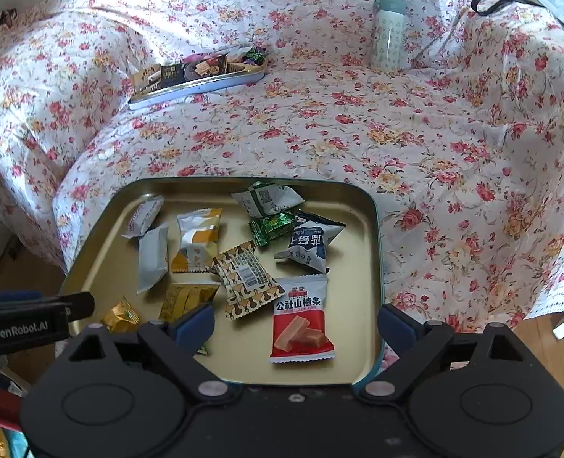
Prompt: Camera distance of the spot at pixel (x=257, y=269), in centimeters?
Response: 23.8 centimeters

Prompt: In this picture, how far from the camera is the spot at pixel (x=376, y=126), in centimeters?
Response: 36.0 centimeters

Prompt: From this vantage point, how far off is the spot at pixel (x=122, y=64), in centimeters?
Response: 50.5 centimeters

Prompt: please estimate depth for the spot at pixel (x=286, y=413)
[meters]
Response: 0.048 meters

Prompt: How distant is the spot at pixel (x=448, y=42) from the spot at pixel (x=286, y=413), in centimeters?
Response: 64.1 centimeters

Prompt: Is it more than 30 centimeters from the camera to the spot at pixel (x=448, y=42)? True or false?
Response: true

